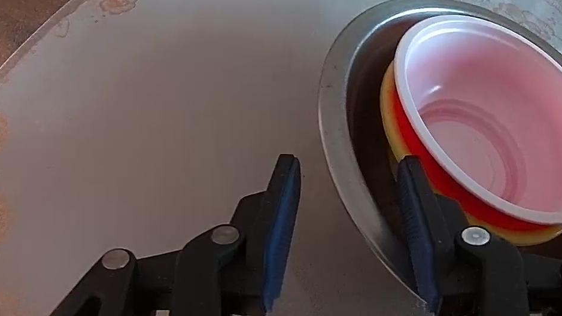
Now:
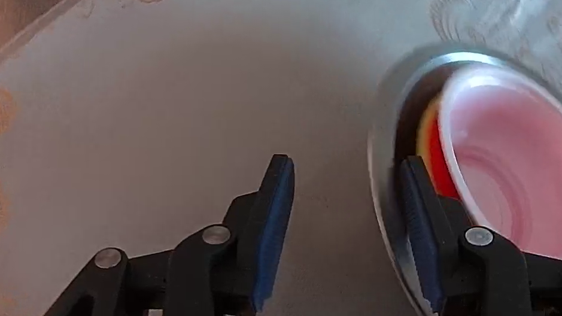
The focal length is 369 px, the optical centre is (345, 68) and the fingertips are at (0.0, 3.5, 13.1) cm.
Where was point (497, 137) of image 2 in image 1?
[474, 89]
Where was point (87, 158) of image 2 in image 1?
[75, 162]
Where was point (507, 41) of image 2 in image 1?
[489, 1]
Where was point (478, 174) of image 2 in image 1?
[463, 128]
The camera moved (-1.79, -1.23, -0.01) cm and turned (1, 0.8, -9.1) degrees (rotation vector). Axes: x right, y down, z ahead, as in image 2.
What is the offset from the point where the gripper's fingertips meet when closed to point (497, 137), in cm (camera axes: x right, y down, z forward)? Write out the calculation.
Same point in image 1: (474, 89)
Lens distortion: too large to triangulate
Estimated depth ≈ 17.5 cm
Right of the camera ≈ 7.8 cm
Down from the camera ≈ 3.5 cm
From the fingertips = (right, down, depth) - fingertips = (7.8, 3.5, 17.5) - (0.0, 3.5, 13.1) = (7.8, 0.0, 4.4) cm
Between the fingers? no
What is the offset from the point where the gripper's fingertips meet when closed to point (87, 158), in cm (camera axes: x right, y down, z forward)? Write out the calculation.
Same point in image 1: (75, 162)
Lens distortion: too large to triangulate
Estimated depth ≈ 12.3 cm
Right of the camera ≈ -10.8 cm
Down from the camera ≈ 3.7 cm
From the fingertips = (right, down, depth) - fingertips = (-10.8, 3.7, 12.3) - (0.0, 3.5, 13.1) = (-10.8, 0.2, -0.8) cm
Between the fingers? no
